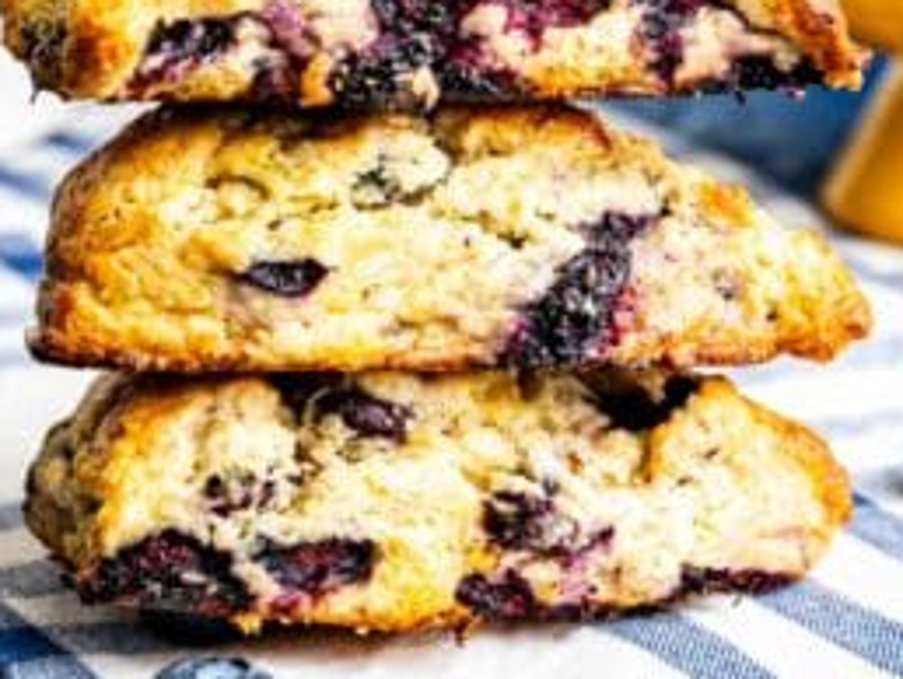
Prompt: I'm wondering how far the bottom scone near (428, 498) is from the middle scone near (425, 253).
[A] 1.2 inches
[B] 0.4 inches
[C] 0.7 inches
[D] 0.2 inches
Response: A

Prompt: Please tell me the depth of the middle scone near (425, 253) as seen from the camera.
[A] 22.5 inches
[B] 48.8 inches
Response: A

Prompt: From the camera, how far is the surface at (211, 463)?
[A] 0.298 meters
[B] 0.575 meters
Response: B

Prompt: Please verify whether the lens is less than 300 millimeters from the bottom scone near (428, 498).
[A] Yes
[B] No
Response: B

